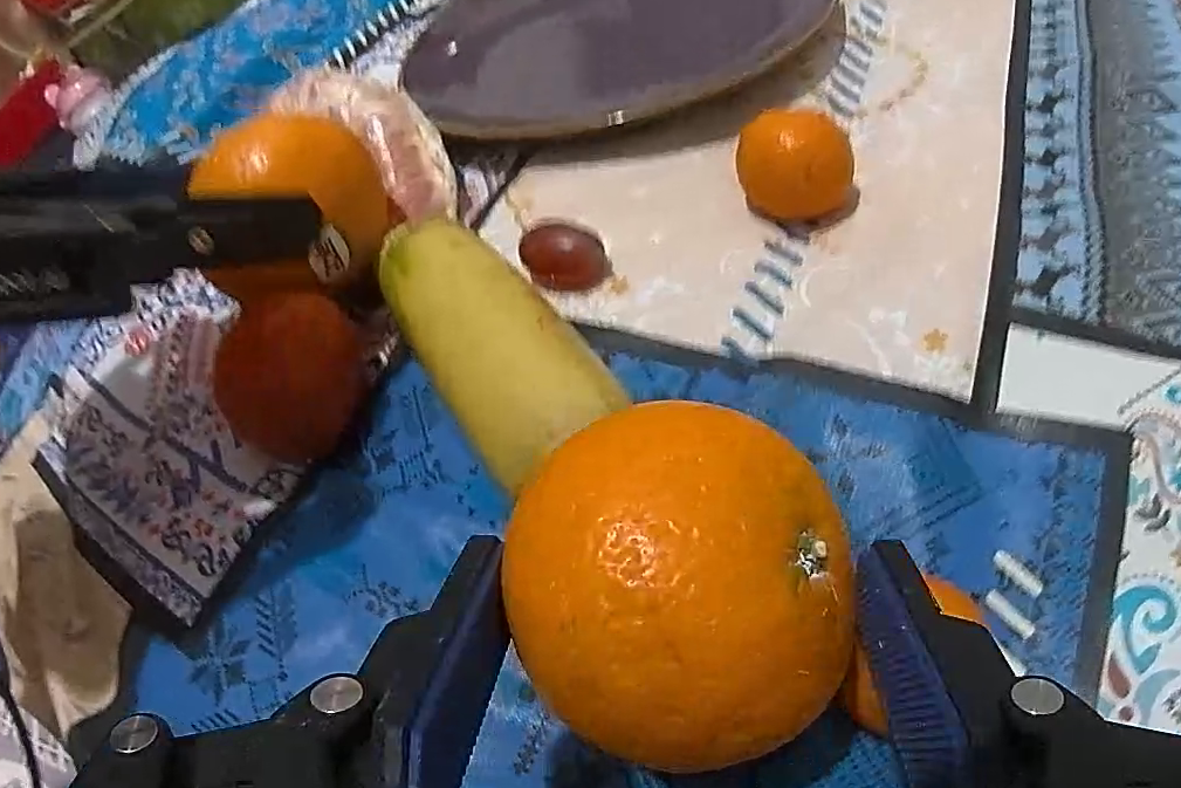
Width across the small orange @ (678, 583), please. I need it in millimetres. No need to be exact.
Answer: about 54 mm
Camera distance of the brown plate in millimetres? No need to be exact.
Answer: about 301 mm
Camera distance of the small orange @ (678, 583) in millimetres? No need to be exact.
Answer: about 95 mm
